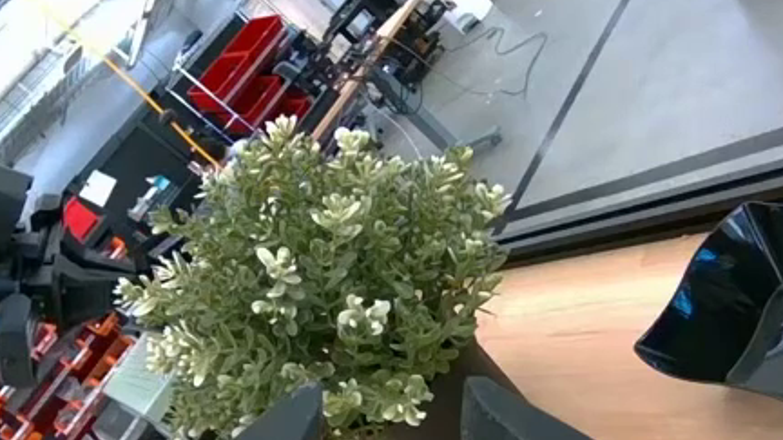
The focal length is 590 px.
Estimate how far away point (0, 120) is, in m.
3.51
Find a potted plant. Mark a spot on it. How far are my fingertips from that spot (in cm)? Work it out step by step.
Where the fingertips would meet: pixel (386, 401), depth ≈ 10.9 cm
Potted plant: pixel (330, 283), depth ≈ 24.7 cm
Ahead = object depth − fingertip depth = 24.7 − 10.9 = 13.8 cm
Right of the fingertips ≈ -1.0 cm
Down from the fingertips ≈ -2.6 cm
Total distance = √(ahead² + right² + down²) = √(13.8² + (-1.0)² + (-2.6)²) = 14.1 cm
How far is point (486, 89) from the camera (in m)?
3.41
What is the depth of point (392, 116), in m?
3.28
